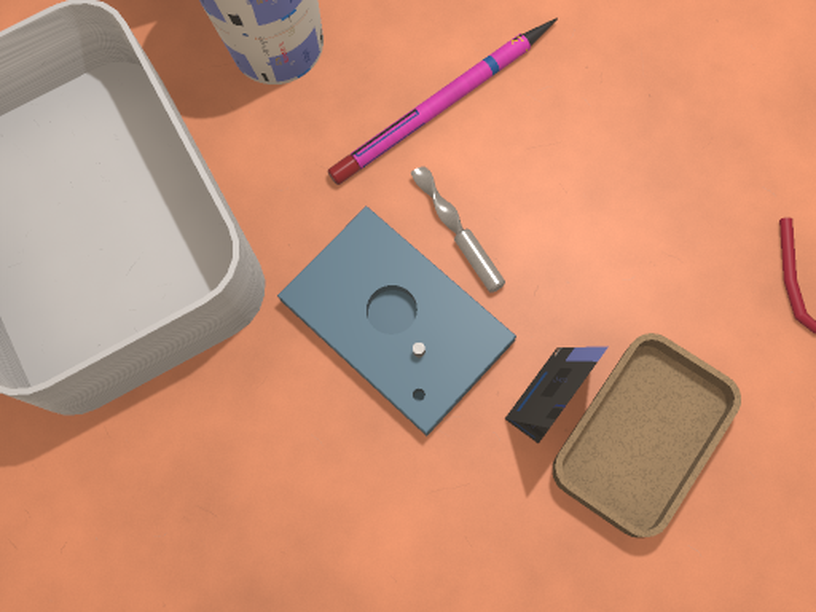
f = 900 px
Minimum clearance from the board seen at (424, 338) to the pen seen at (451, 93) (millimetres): 20
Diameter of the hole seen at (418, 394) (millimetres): 6
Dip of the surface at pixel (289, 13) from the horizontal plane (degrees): 86
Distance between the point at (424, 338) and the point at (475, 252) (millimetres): 51
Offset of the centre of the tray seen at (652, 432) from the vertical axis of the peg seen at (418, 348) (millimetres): 113
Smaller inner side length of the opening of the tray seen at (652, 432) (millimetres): 50
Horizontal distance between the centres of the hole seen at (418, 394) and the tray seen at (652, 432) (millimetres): 107
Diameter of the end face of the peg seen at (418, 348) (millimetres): 6
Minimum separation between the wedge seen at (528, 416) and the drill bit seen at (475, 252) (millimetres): 40
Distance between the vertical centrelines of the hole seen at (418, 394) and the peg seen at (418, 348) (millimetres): 21
